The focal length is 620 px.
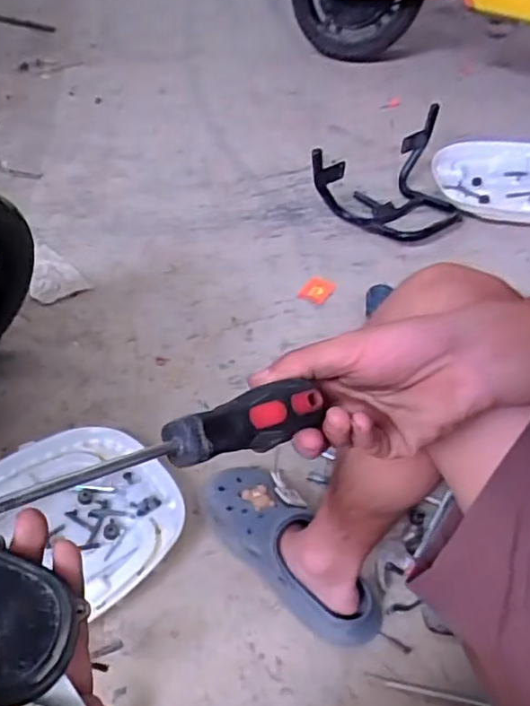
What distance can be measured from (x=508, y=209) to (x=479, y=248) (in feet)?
0.448

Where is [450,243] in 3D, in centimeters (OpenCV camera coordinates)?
(35.0, -20.6, 132.3)

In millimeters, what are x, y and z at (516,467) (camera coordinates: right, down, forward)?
(159, 78, 426)

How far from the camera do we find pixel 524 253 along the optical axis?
1.306m

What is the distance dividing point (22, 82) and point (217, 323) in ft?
3.983

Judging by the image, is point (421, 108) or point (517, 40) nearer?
point (421, 108)

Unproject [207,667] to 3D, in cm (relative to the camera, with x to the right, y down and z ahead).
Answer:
(-6.9, 36.5, 68.0)

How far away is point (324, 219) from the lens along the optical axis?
137.1 centimetres

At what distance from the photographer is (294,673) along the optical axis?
688 millimetres

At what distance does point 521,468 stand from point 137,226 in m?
1.033

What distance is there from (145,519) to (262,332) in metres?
0.431

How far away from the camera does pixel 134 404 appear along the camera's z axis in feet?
3.151

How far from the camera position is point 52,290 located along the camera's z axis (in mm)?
1128

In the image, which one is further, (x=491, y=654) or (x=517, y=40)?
(x=517, y=40)

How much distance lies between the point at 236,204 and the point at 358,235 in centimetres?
28.0

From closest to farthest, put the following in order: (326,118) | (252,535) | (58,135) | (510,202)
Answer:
1. (252,535)
2. (510,202)
3. (58,135)
4. (326,118)

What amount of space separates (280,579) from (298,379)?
45.1cm

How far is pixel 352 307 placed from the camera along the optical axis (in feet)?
3.757

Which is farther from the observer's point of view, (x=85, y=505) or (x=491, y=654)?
(x=85, y=505)

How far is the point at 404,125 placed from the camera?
1.767 meters

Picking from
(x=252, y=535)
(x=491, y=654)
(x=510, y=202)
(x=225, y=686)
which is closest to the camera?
(x=491, y=654)

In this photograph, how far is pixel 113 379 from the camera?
987 mm

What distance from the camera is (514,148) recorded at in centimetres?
158.5
